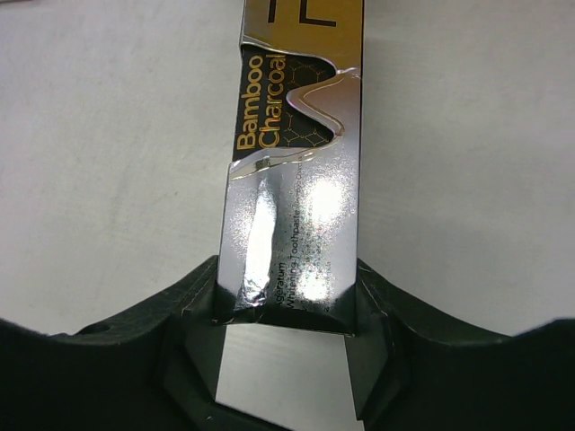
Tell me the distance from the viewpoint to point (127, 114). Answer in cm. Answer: Close to 26.1 cm.
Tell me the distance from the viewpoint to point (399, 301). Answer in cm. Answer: Close to 9.4 cm.
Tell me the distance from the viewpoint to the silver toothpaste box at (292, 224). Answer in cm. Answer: Close to 12.3 cm.
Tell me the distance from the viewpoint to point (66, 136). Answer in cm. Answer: Close to 26.9 cm.
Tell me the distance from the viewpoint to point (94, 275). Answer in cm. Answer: Close to 24.8 cm.
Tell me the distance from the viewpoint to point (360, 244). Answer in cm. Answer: Close to 21.6 cm.
